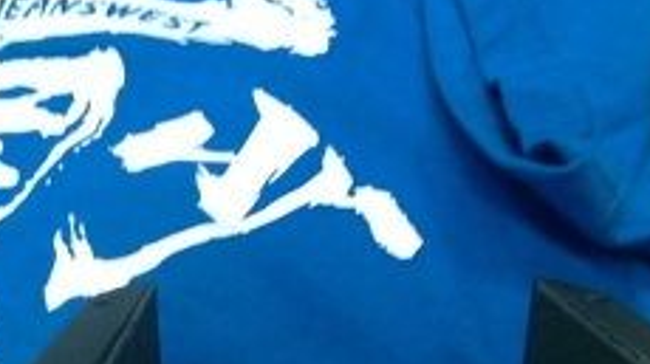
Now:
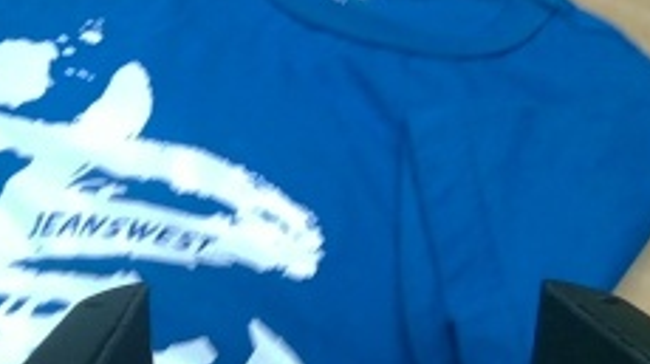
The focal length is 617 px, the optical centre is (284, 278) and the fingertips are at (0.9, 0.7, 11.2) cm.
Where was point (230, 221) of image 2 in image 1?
[226, 5]
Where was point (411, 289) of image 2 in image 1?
[441, 54]
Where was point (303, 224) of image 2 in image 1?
[312, 5]
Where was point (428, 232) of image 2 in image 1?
[457, 4]
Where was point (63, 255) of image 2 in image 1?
[31, 38]
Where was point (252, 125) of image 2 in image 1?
out of view
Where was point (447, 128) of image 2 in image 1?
out of view
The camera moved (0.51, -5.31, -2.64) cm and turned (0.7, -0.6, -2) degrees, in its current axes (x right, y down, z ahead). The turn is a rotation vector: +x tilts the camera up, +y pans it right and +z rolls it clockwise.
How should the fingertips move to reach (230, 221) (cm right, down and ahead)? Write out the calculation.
In image 1: (226, 5)
Lens distortion: small
With the camera's turn undone = (226, 5) rotated by (-0.7, 0.6, 2) degrees = (242, 12)
Shift in y = 12 - 221 = -209 px
Pixels from centre = 12 - 278 = -266 px
Depth = (focal length * move down - pixels from centre * move ahead) / shift = (617 * (-5.31) - (-266) * (-2.64)) / (-209) = (-3276.27 - 702.24) / (-209) = -3978.51 / (-209) = 19.0 cm
Right of the camera = (x - centre x) * depth / focal length = (230 - 284) * 19.0 / 617 = -1.7 cm
Down from the camera = (y - centre y) * depth / focal length = (221 - 278) * 19.0 / 617 = -1.8 cm
Offset = (right, down, depth) - fingertips = (-1.7, -1.8, 19.0) - (0.9, 0.7, 11.2) = (-2.6, -2.5, 7.8) cm
Between the fingers? no
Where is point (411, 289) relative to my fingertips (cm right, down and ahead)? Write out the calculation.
In image 1: (441, 54)
Lens distortion: small
With the camera's turn undone = (441, 54) rotated by (-0.7, 0.6, 2) degrees = (455, 68)
Shift in y = 68 - 289 = -221 px
Pixels from centre = 68 - 278 = -210 px
Depth = (focal length * move down - pixels from centre * move ahead) / shift = (617 * (-5.31) - (-210) * (-2.64)) / (-221) = (-3276.27 - 554.4) / (-221) = -3830.67 / (-221) = 17.3 cm
Right of the camera = (x - centre x) * depth / focal length = (411 - 284) * 17.3 / 617 = 3.6 cm
Down from the camera = (y - centre y) * depth / focal length = (289 - 278) * 17.3 / 617 = 0.3 cm
Offset = (right, down, depth) - fingertips = (3.6, 0.3, 17.3) - (0.9, 0.7, 11.2) = (2.7, -0.4, 6.1) cm
Between the fingers? no
